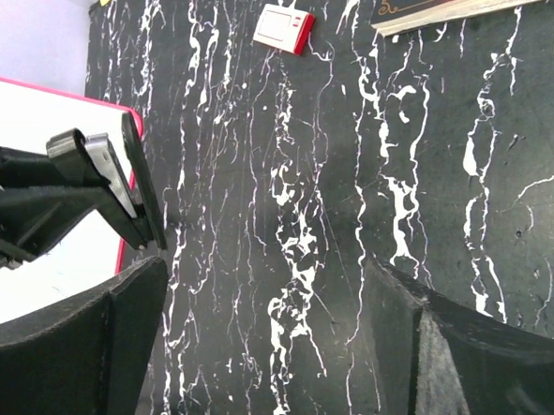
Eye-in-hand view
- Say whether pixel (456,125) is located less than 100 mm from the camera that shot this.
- Nope
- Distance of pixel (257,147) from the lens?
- 442 mm
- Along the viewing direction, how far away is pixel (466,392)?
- 68 mm
